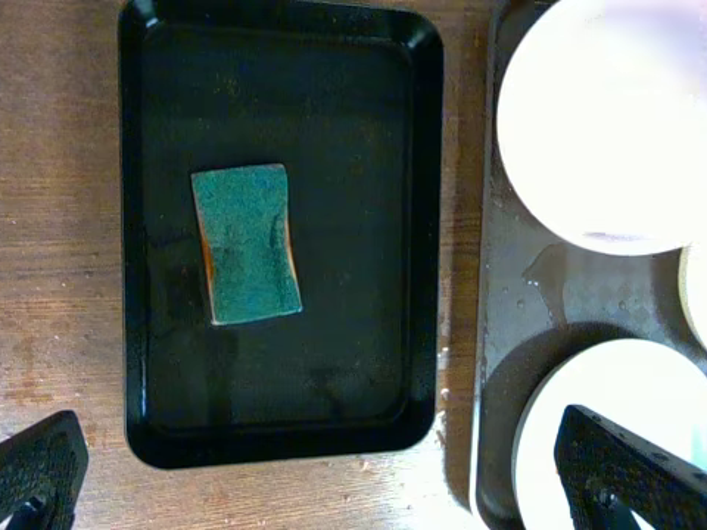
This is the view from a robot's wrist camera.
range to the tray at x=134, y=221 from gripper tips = 23.8cm
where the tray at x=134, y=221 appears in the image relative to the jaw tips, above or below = Above
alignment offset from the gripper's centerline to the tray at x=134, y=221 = 11.7cm left / 3.2cm down
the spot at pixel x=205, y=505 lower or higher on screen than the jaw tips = Lower
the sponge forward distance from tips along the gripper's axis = 19.3cm
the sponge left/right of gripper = Left
